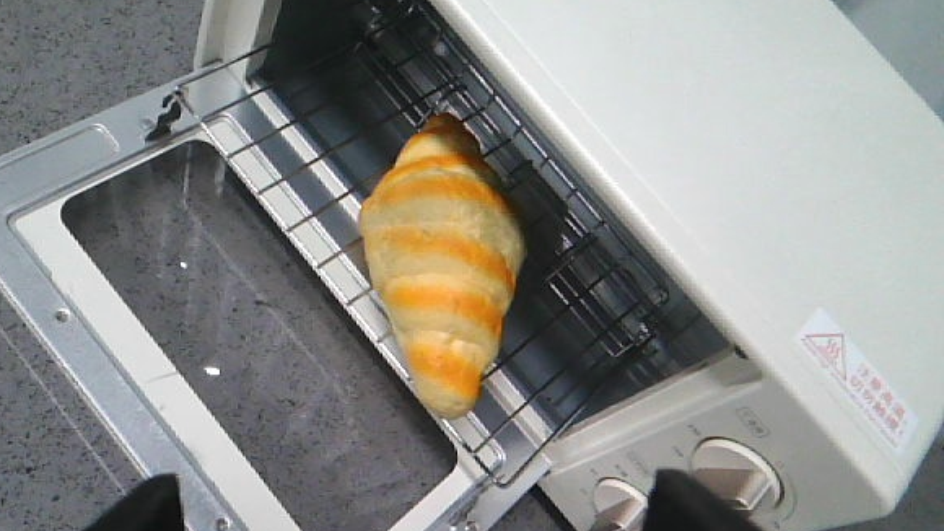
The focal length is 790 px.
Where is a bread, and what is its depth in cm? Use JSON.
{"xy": [443, 236], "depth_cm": 35.7}
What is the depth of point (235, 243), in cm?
44.8
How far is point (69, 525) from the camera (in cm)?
36.1
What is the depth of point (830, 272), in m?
0.317
